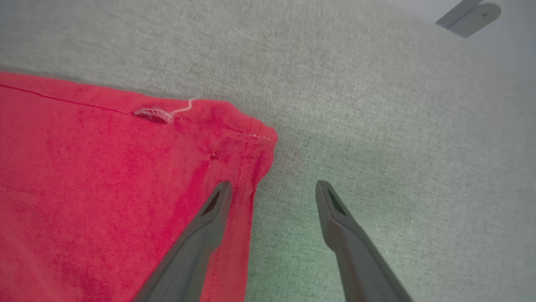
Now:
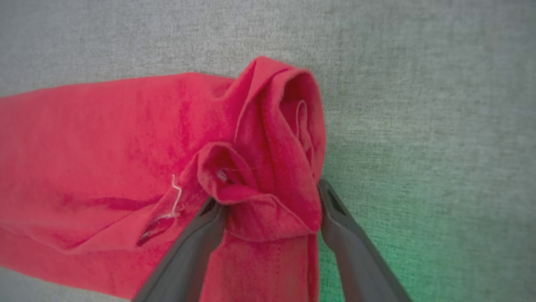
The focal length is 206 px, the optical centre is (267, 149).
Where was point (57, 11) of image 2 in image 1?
out of view
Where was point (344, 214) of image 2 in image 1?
on the gripper
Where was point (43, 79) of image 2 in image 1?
out of view
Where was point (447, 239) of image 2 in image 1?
out of view
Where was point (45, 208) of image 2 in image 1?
out of view
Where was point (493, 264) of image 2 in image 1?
out of view
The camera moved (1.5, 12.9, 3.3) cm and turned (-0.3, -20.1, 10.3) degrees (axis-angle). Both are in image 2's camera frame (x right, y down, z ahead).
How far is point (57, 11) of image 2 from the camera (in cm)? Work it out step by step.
Match in image 1: out of view, so can't triangulate
Depth ≈ 14.3 cm
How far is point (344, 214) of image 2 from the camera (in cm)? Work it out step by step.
Match in image 1: it moves with the camera, so can't triangulate
Depth ≈ 7.8 cm
